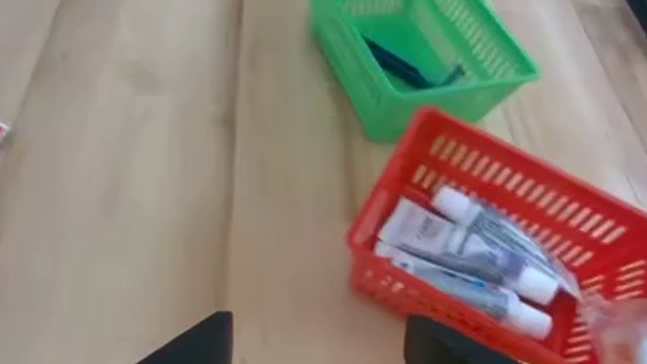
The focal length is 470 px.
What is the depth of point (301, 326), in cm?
25.2
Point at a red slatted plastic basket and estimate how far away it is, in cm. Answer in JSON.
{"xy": [611, 242], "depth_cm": 26.5}
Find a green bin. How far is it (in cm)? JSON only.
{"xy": [437, 26], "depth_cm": 36.5}
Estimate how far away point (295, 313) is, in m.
0.255
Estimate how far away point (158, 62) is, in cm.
33.1
